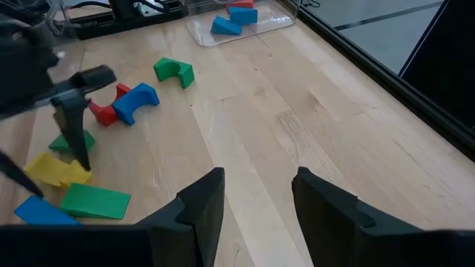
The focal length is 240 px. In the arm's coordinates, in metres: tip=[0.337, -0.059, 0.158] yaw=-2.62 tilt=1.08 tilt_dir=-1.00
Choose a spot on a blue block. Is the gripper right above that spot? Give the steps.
Blue block: at (142, 96)
Where the gripper would land: (265, 265)
Error right in the image ≈ -0.173 m
Error up in the image ≈ 0.231 m
Image right, in the arm's axes = (cos(yaw), sin(yaw)) = (cos(-2.62), sin(-2.62)) = (-0.867, -0.498)
Image up, in the arm's axes = (-sin(yaw), cos(yaw)) = (0.498, -0.867)
Move = error right · image right + error up · image up = -0.173 · (-0.867, -0.498) + 0.231 · (0.498, -0.867) = (0.265, -0.114) m
Goal = tip + move = (0.337, -0.059) + (0.265, -0.114) = (0.602, -0.173) m
Distance to move = √(0.265² + (-0.114)²) = 0.288 m
Lined up (within 0.02 m)? 0.288 ≥ 0.02, so no
